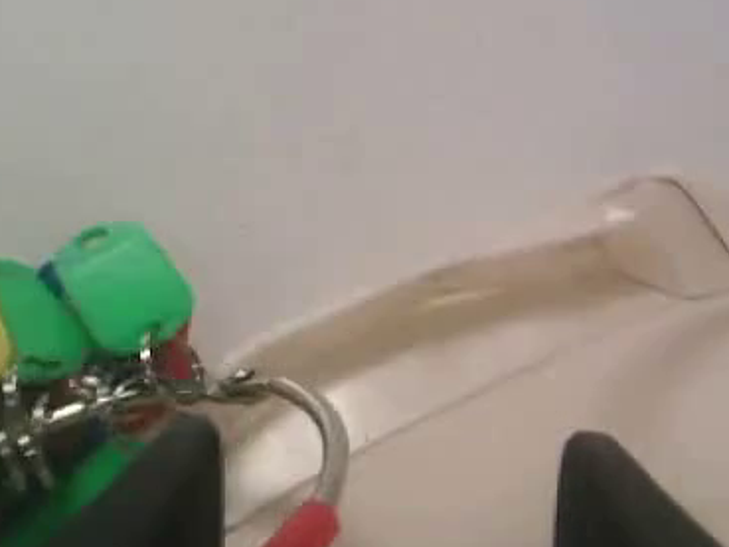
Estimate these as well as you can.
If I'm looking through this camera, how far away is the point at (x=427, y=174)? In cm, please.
27.0cm
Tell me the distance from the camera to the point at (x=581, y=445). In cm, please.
11.3cm
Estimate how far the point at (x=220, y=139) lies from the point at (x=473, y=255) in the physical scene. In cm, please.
7.5cm
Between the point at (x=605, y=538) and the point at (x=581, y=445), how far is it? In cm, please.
1.9cm
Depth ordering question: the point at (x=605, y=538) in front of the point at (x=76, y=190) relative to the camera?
yep
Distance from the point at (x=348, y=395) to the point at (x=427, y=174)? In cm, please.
6.5cm
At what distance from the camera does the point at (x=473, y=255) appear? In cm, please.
26.8cm
